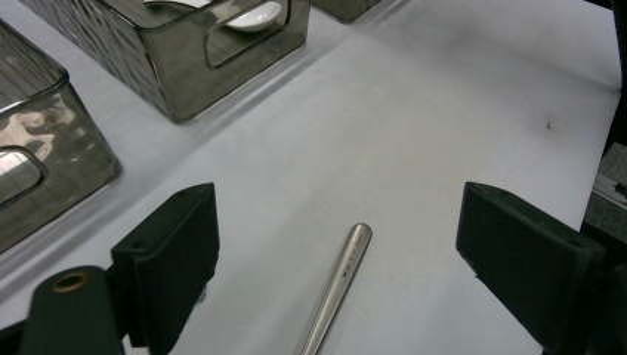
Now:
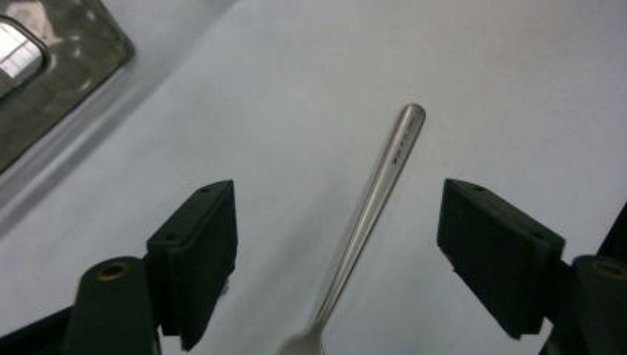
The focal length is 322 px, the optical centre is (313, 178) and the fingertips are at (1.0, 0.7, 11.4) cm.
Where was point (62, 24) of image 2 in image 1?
[66, 150]
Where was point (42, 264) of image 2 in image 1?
out of view
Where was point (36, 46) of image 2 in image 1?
[37, 167]
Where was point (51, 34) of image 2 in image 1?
[53, 158]
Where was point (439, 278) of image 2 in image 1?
out of view
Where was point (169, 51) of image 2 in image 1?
[152, 171]
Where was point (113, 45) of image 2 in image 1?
[104, 166]
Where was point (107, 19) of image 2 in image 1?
[103, 146]
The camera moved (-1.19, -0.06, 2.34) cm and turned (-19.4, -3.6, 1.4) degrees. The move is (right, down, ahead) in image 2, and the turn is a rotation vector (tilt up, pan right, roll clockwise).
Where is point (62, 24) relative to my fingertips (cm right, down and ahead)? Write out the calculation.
Same point in image 1: (66, 150)
Lens distortion: small, but the point shifts too little to triangulate reliably
Depth ≈ 13.7 cm
Right of the camera = (x − centre x) × depth / focal length = (62 − 313) × 13.7 / 322 = -10.7 cm
Down from the camera = (y − centre y) × depth / focal length = (24 − 178) × 13.7 / 322 = -6.6 cm
Offset = (right, down, depth) − fingertips = (-10.7, -6.6, 13.7) − (1.0, 0.7, 11.4) = (-11.7, -7.3, 2.3) cm
Would closing now pinch that exact spot? no
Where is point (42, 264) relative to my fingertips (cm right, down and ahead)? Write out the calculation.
Same point in image 1: out of view, so can't triangulate
Depth ≈ 15.4 cm
Right of the camera ≈ -13.1 cm
Down from the camera ≈ 4.2 cm
Offset = (right, down, depth) − fingertips = (-13.1, 4.2, 15.4) − (1.0, 0.7, 11.4) = (-14.1, 3.5, 4.0) cm
Would closing now pinch that exact spot? no
